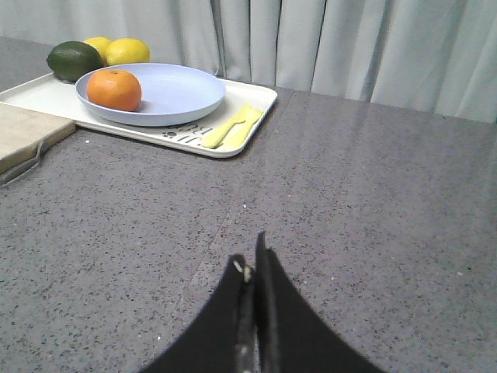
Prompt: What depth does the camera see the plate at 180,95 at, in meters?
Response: 0.656 m

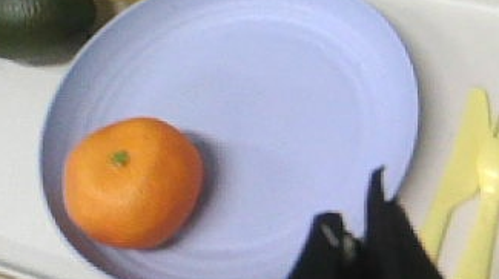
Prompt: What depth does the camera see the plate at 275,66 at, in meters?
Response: 0.490 m

